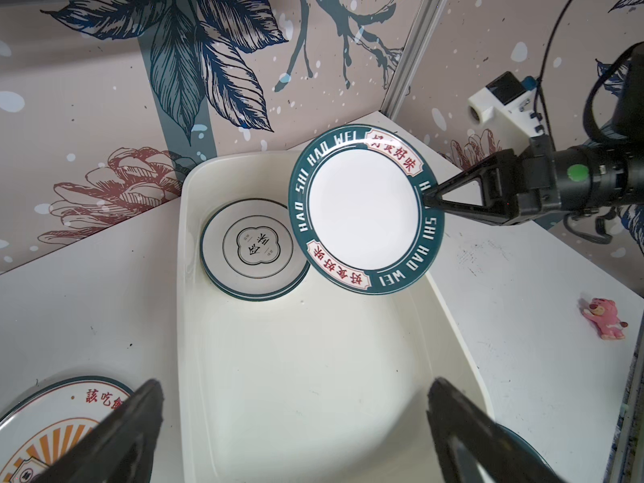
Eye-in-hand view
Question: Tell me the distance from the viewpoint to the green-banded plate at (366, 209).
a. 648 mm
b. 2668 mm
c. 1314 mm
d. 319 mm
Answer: d.

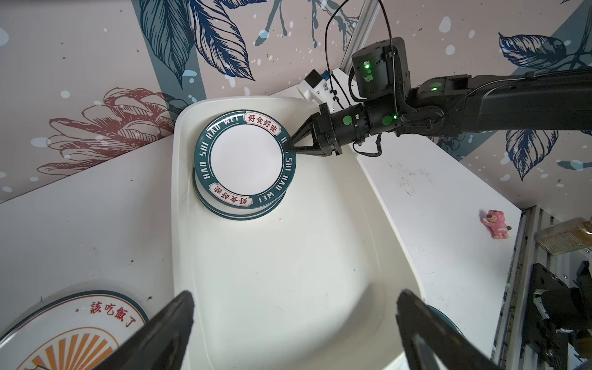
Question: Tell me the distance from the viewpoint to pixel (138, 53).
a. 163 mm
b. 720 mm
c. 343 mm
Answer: c.

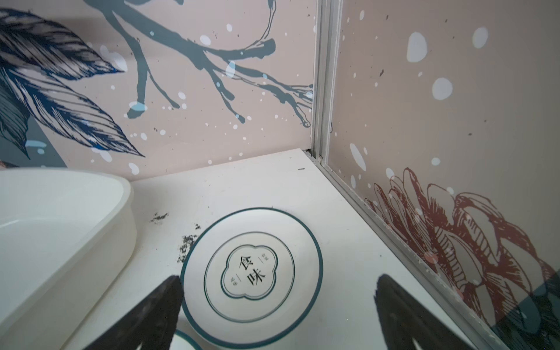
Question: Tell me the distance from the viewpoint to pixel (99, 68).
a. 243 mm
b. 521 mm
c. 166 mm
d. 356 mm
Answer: d.

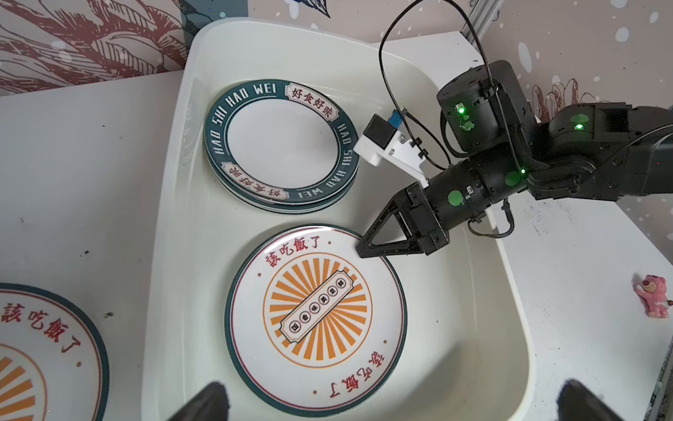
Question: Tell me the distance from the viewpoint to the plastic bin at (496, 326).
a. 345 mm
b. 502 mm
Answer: a.

